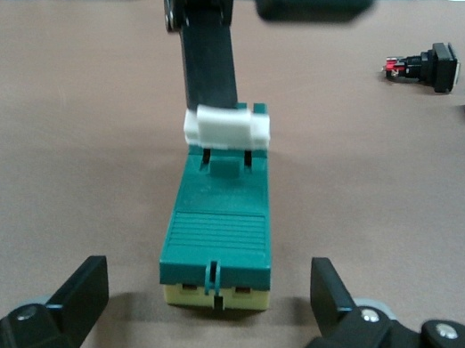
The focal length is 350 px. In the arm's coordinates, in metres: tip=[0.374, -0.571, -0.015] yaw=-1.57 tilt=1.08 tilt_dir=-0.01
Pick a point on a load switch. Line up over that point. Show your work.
Load switch: pixel (215, 230)
Spot straight below the gripper: (209, 276)
Error right in the image ≈ 0.004 m
Error up in the image ≈ -0.004 m
Image right, in the arm's axes = (cos(yaw), sin(yaw)) = (cos(-1.57), sin(-1.57)) = (0.001, -1.000)
Image up, in the arm's axes = (-sin(yaw), cos(yaw)) = (1.000, 0.001)
Move = error right × image right + error up × image up = 0.004 × (0.001, -1.000) + (-0.004) × (1.000, 0.001) = (-0.004, -0.004) m
New position = tip + move = (0.374, -0.571) + (-0.004, -0.004) = (0.370, -0.575) m
Distance to move = √((-0.004)² + (-0.004)²) = 0.006 m
Already lined up (within 0.02 m)? 0.006 < 0.02, so yes
